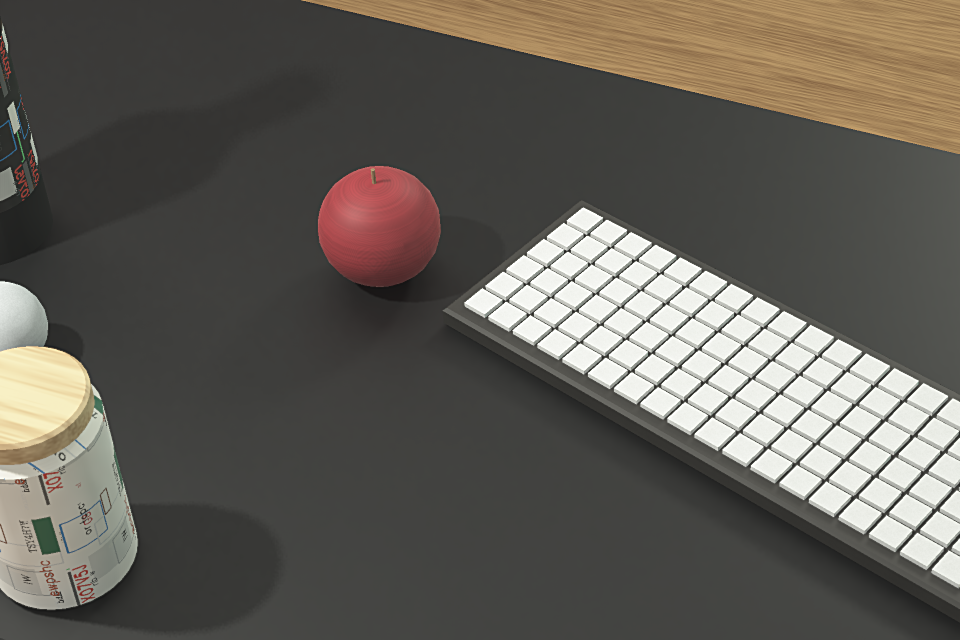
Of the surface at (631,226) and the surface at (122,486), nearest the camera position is the surface at (122,486).
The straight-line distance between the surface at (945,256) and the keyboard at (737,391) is 185 mm.
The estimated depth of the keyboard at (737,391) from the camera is 1133 mm.
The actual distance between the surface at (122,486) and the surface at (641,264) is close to 347 mm.
